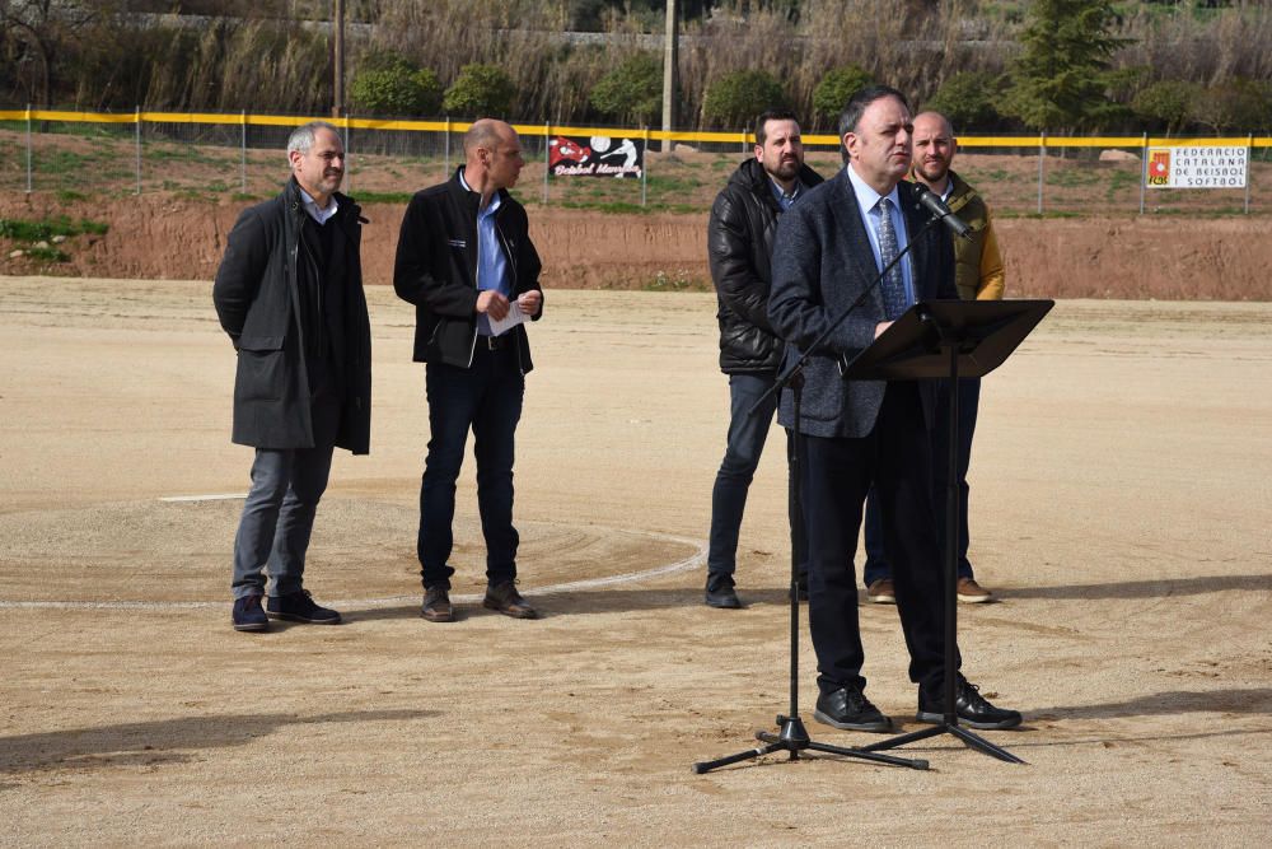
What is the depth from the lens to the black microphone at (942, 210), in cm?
545.3
